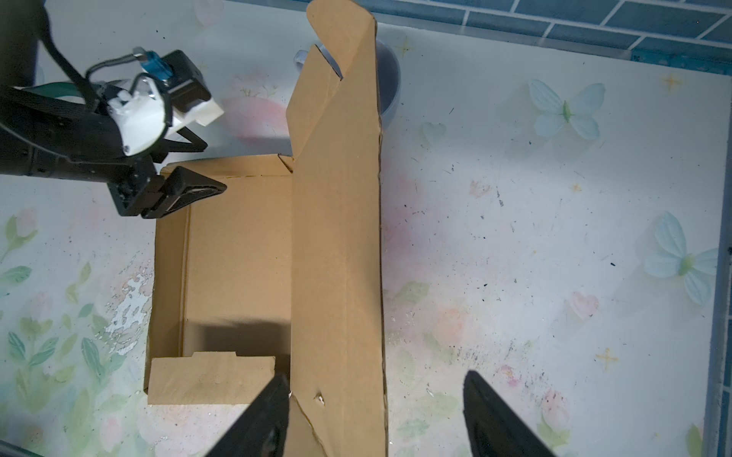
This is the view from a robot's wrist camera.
Distance from the claw tips to the box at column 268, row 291 is estimated at 31.2 cm.
